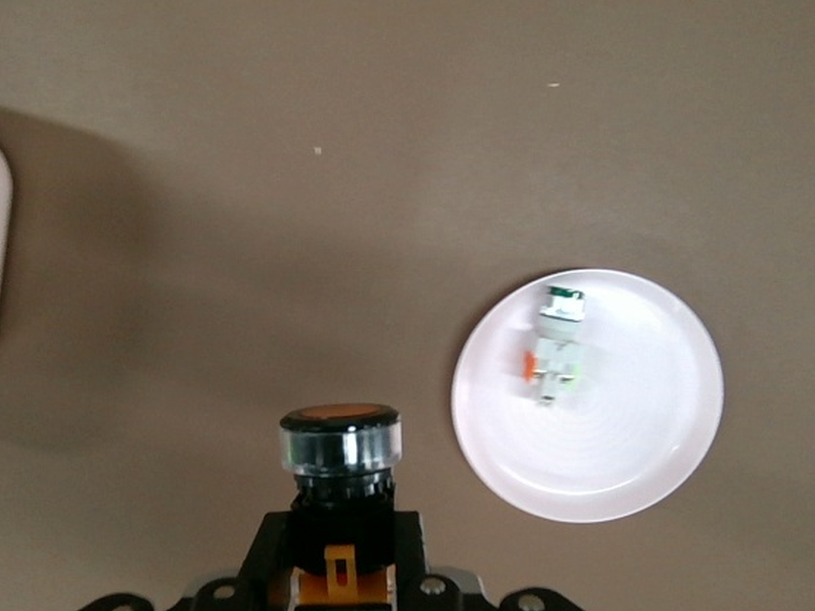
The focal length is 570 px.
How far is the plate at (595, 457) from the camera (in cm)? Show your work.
True span ~ 18.7 cm
Opposite edges: (452, 396), (723, 396)
Span in the image = 723 - 452 = 271 px
Depth = focal length * true span / span in the image = 570 * 18.7 / 271 = 39.3 cm
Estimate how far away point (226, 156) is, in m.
0.410
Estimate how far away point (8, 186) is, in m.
0.416
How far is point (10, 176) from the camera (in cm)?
42.0
